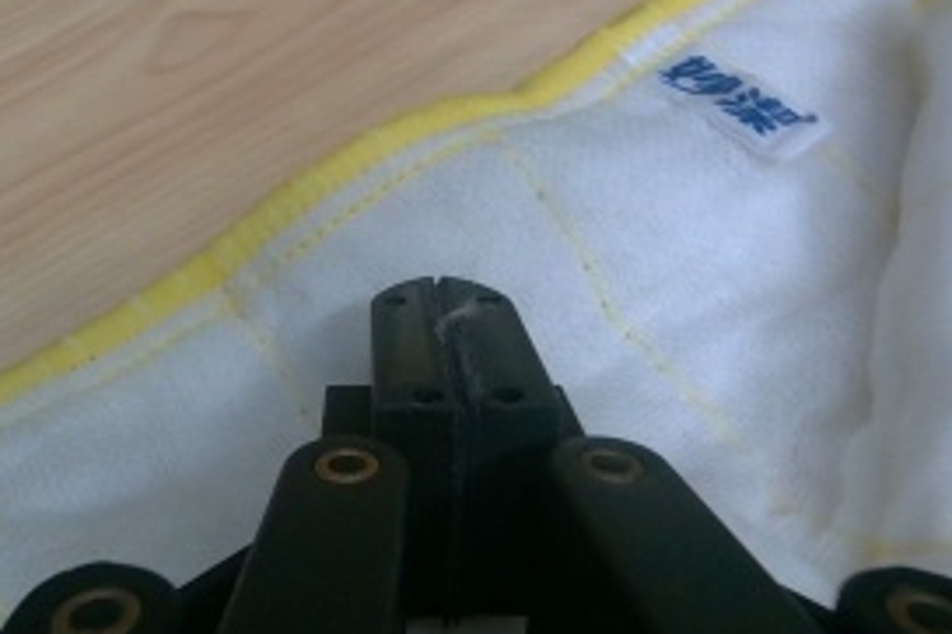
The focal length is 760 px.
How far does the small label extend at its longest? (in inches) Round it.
I'd guess 1 inch.

